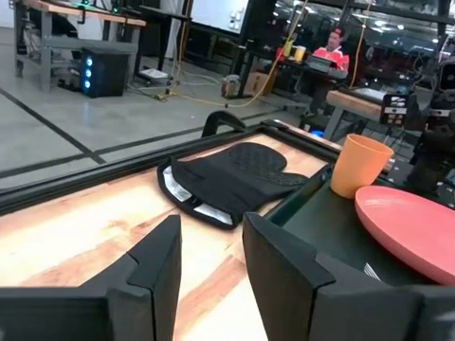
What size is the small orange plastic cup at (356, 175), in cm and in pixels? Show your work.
Actual size ≈ 12.4 cm
Edges: (347, 198), (372, 139)
Size in pixels = √((372 - 347)² + (198 - 139)²) = 64 px
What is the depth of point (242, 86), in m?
5.211
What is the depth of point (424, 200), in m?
0.545
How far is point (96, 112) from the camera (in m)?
3.168
